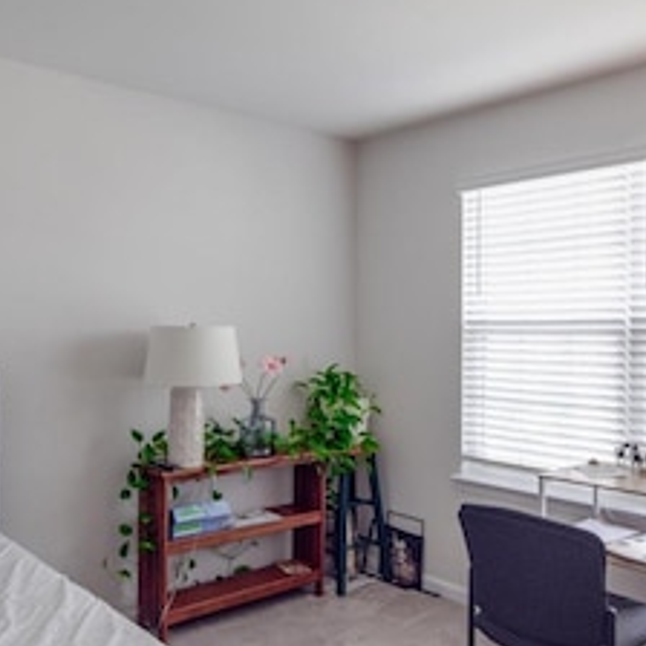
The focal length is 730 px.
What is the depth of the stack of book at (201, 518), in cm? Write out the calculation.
Endpoints: (171, 522), (232, 513)
Actual span ≈ 28.1 cm
Apparent span = √((232 - 171)² + (522 - 513)²) = 62 px
Distance = focal length × actual span / apparent span = 730 × 28.1 / 62 = 330.9 cm
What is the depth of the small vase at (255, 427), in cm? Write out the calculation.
Endpoints: (256, 397), (259, 457)
Actual span ≈ 29.9 cm
Apparent span = √((259 - 256)² + (457 - 397)²) = 60 px
Distance = focal length × actual span / apparent span = 730 × 29.9 / 60 = 363.8 cm
